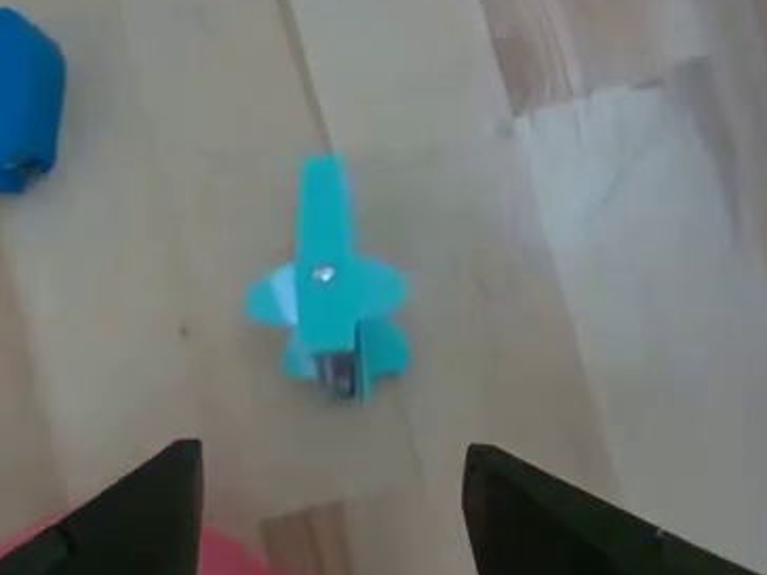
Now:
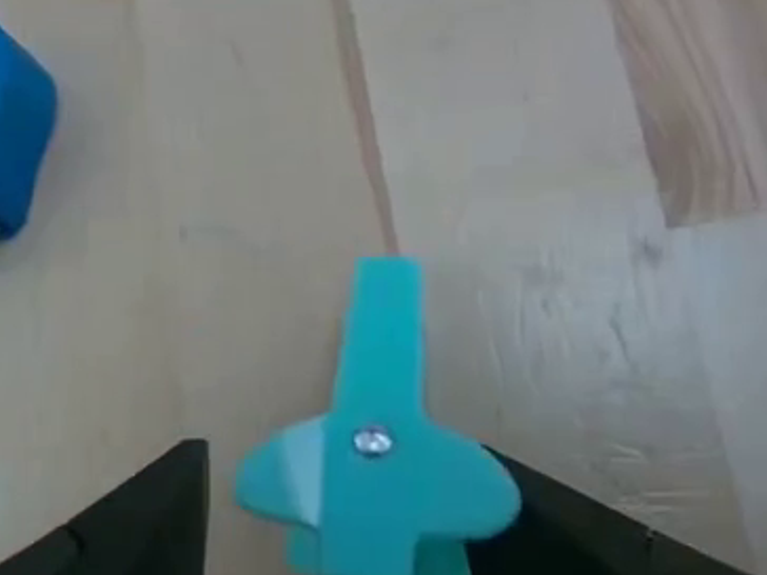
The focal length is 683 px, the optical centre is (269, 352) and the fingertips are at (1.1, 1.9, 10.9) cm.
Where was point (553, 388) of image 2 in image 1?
[443, 235]
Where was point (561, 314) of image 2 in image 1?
[445, 184]
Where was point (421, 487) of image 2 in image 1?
[355, 295]
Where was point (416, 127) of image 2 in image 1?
[336, 56]
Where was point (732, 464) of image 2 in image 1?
[564, 290]
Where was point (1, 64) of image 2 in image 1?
[24, 43]
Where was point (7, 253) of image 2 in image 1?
[46, 184]
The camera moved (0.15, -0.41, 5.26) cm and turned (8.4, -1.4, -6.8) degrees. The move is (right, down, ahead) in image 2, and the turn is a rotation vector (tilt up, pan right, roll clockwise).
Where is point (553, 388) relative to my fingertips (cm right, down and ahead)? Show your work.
Same point in image 1: (443, 235)
Lens distortion: small
Corrected for the turn = (443, 235) rotated by (-8.4, 1.4, 6.8) degrees = (465, 358)
Parallax in x = 465 - 553 = -88 px
Pixels from centre = 465 - 269 = 196 px
Depth = (focal length · move right - pixels from centre · move ahead) / parallax = (683 · 0.15 - 196 · 5.26) / (-88) = (102.45 - 1030.96) / (-88) = -928.51 / (-88) = 10.6 cm
Right of the camera = (x - centre x) · depth / focal length = (553 - 269) · 10.6 / 683 = 4.4 cm
Down from the camera = (y - centre y) · depth / focal length = (388 - 352) · 10.6 / 683 = 0.6 cm
Offset = (right, down, depth) - fingertips = (4.4, 0.6, 10.6) - (1.1, 1.9, 10.9) = (3.3, -1.3, -0.3) cm
Between the fingers? maybe
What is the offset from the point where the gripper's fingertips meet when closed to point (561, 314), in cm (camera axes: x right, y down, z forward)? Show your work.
Same point in image 1: (445, 184)
Lens distortion: small
Corrected for the turn = (445, 184) rotated by (-8.4, 1.4, 6.8) degrees = (471, 309)
Parallax in x = 471 - 561 = -90 px
Pixels from centre = 471 - 269 = 202 px
Depth = (focal length · move right - pixels from centre · move ahead) / parallax = (683 · 0.15 - 202 · 5.26) / (-90) = (102.45 - 1062.52) / (-90) = -960.07 / (-90) = 10.7 cm
Right of the camera = (x - centre x) · depth / focal length = (561 - 269) · 10.7 / 683 = 4.6 cm
Down from the camera = (y - centre y) · depth / focal length = (314 - 352) · 10.7 / 683 = -0.6 cm
Offset = (right, down, depth) - fingertips = (4.6, -0.6, 10.7) - (1.1, 1.9, 10.9) = (3.5, -2.5, -0.2) cm
Between the fingers? no
